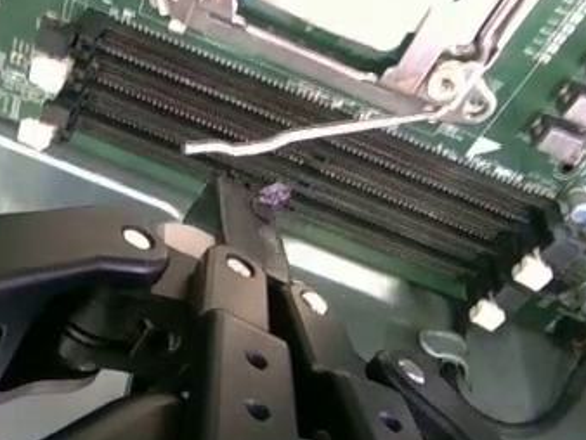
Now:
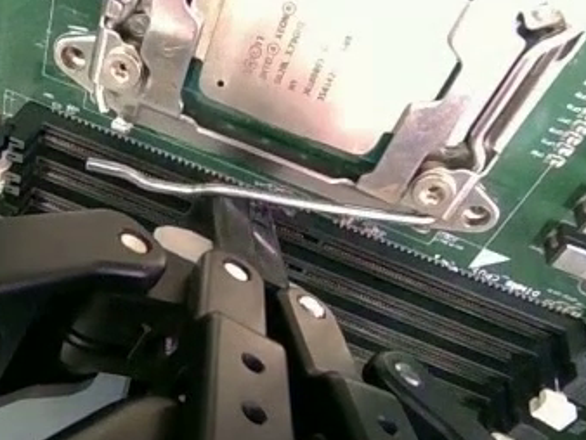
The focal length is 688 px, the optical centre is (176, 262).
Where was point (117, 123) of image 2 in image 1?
[172, 25]
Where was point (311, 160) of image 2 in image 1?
[342, 57]
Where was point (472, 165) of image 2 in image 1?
[480, 60]
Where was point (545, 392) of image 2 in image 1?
[526, 259]
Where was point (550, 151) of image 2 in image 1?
[539, 49]
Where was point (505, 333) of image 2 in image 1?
[493, 214]
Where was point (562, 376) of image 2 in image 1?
[541, 243]
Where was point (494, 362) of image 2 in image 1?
[483, 241]
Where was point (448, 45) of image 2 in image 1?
out of view
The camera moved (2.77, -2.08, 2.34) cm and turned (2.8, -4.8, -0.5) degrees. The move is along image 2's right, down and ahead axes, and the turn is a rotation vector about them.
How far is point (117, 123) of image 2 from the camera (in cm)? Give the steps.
In image 1: (172, 25)
Lens distortion: small
With the camera's turn undone = (172, 25) rotated by (-2.8, 4.8, 0.5) degrees = (231, 62)
Shift in x = 231 - 117 = 114 px
Pixels from centre = 231 - 176 = 55 px
Depth = (focal length * move right - pixels from centre * move ahead) / shift = (688 * 2.77 - 55 * 2.34) / 114 = (1905.76 - 128.7) / 114 = 1777.06 / 114 = 15.6 cm
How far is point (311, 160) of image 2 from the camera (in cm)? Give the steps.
In image 1: (342, 57)
Lens distortion: small
With the camera's turn undone = (342, 57) rotated by (-2.8, 4.8, 0.5) degrees = (403, 90)
Shift in x = 403 - 311 = 92 px
Pixels from centre = 403 - 176 = 227 px
Depth = (focal length * move right - pixels from centre * move ahead) / shift = (688 * 2.77 - 227 * 2.34) / 92 = (1905.76 - 531.18) / 92 = 1374.58 / 92 = 14.9 cm
